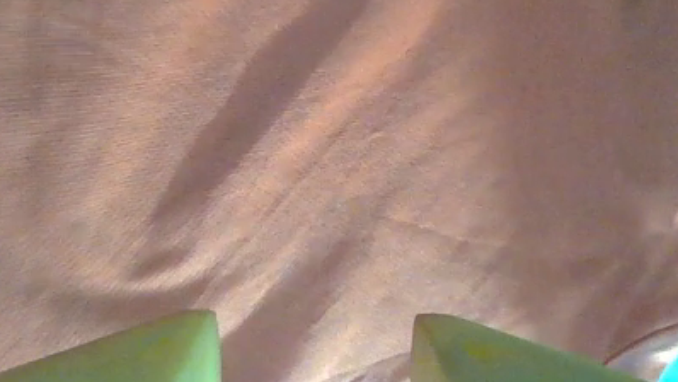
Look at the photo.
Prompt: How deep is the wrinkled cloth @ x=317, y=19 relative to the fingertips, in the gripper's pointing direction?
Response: The wrinkled cloth @ x=317, y=19: 104 millimetres.

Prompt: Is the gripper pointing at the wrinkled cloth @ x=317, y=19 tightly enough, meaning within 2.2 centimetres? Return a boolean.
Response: True

